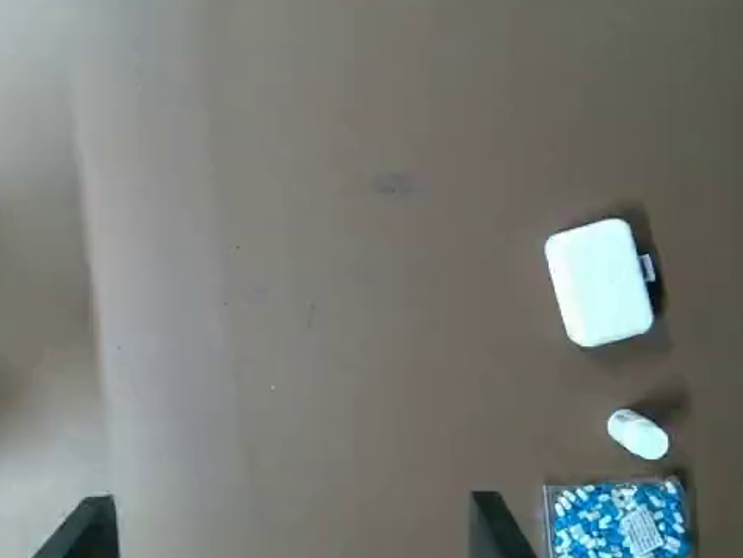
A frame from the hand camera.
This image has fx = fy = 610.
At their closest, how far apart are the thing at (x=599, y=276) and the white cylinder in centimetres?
Around 7.0cm.
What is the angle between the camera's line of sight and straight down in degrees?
Around 2°.
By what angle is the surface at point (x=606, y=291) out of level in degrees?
Around 1°.
